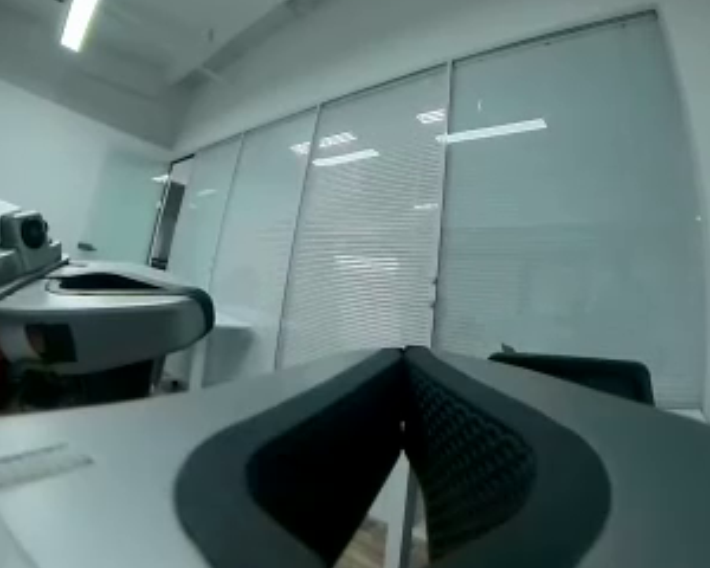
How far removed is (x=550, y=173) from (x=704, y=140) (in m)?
0.673

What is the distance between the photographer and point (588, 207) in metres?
1.283

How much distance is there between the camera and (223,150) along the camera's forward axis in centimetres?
365.4

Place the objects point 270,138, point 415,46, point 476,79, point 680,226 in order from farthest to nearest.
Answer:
point 270,138 > point 415,46 > point 476,79 > point 680,226

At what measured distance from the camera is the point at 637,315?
3.806 feet

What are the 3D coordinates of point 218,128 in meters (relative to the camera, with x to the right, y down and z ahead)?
(-1.604, -1.670, 3.744)

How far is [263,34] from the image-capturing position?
3344mm

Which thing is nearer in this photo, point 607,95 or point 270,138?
point 607,95

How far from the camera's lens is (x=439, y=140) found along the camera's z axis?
1.813m

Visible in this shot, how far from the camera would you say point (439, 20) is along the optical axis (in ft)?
5.979

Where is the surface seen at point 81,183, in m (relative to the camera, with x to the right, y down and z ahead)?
(-3.469, -1.023, 3.935)

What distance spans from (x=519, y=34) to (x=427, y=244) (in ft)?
4.170

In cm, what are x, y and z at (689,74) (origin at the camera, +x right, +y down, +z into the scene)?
(138.2, -77.3, 90.4)

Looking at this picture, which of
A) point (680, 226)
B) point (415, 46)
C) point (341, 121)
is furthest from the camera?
point (341, 121)

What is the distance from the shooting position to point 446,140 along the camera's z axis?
5.837 feet

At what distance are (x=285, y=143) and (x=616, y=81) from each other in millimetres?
2478

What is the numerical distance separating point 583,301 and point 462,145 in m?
0.984

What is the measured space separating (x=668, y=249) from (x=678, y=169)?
1.087 ft

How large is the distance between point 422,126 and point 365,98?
612mm

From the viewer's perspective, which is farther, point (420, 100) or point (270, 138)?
point (270, 138)

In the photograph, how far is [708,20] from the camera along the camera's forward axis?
0.795 m

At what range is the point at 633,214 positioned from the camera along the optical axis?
1155 mm
